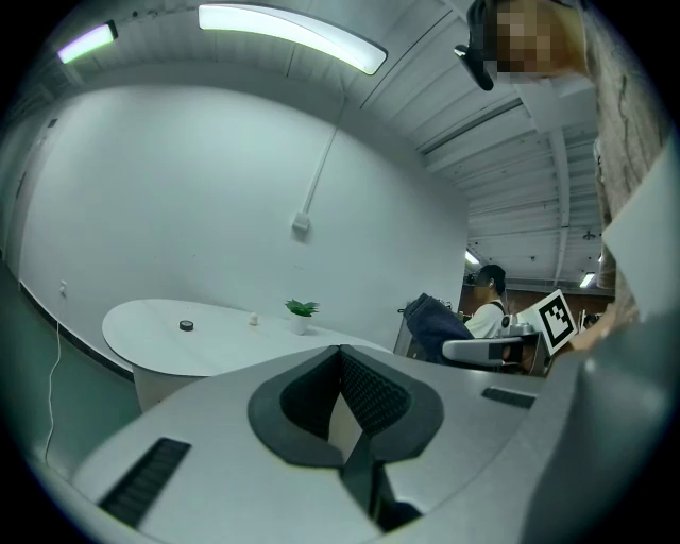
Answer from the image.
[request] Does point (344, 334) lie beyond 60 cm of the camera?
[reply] yes
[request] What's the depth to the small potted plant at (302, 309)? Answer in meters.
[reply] 0.697 m
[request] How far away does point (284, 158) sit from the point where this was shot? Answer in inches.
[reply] 32.3 in
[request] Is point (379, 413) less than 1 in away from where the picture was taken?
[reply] no
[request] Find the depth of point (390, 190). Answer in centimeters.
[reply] 115.2 cm
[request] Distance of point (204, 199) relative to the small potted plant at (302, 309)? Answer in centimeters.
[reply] 77.8 cm
